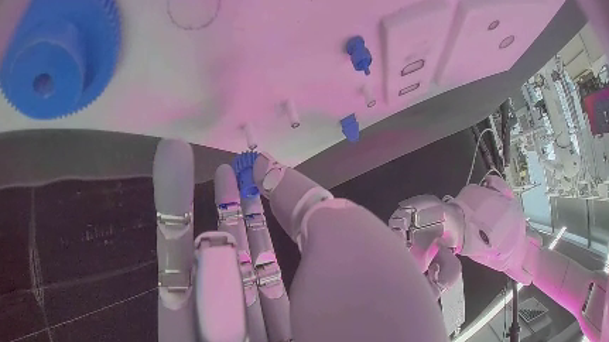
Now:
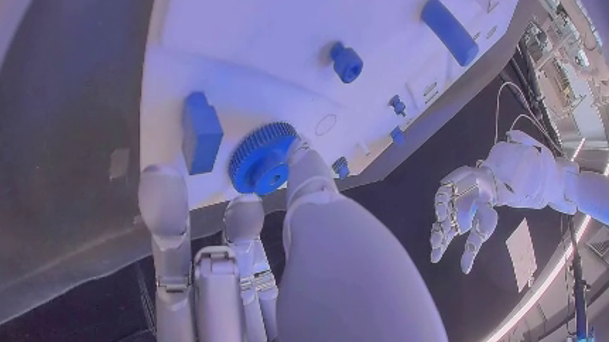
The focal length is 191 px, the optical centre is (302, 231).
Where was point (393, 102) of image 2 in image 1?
[352, 47]
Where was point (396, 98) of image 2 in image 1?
[358, 41]
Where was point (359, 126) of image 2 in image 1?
[285, 61]
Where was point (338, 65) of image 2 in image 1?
moved
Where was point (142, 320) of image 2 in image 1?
[28, 274]
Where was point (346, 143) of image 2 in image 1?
[261, 89]
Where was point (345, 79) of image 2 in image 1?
moved
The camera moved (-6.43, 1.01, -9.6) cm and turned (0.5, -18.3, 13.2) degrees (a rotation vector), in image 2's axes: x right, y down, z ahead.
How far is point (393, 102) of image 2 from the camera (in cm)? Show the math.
Same point in image 1: (352, 47)
Lens distortion: too large to triangulate
Depth by eye ~ 19.1 cm
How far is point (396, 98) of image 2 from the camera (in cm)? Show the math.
Same point in image 1: (358, 41)
Lens distortion: too large to triangulate
Depth by eye ~ 18.6 cm
